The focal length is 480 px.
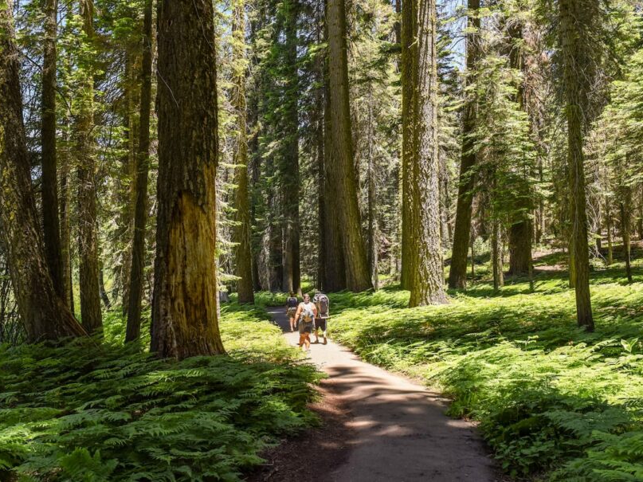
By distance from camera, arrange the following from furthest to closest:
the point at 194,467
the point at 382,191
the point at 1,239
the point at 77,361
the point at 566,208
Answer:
the point at 382,191 > the point at 566,208 > the point at 1,239 > the point at 77,361 > the point at 194,467

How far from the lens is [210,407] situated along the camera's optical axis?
17.3ft

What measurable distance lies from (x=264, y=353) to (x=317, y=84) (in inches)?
577

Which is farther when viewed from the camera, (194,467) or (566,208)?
(566,208)

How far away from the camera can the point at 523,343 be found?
28.4 feet

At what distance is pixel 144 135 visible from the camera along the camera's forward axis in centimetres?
994

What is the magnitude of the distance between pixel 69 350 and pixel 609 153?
21081 mm

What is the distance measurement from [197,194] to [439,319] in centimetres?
677

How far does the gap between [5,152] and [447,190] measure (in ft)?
83.3

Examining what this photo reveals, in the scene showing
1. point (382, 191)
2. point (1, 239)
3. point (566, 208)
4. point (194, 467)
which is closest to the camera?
point (194, 467)

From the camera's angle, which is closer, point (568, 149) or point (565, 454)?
point (565, 454)

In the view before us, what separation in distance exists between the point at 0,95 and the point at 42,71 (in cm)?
174

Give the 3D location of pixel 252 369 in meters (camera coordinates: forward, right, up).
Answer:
(6.65, -0.95, -1.78)

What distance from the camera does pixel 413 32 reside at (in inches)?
523

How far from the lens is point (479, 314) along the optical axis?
11301 millimetres

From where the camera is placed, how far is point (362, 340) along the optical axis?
11257 millimetres

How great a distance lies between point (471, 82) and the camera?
18197 millimetres

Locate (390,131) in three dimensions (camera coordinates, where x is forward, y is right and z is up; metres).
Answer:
(22.52, 3.27, 5.15)

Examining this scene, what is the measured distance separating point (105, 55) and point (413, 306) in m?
10.1

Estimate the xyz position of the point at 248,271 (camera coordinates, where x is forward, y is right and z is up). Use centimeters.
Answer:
(2003, -303, -127)

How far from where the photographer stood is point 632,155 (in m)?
19.0

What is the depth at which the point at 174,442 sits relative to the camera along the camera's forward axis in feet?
13.9

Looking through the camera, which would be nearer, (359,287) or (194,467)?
(194,467)
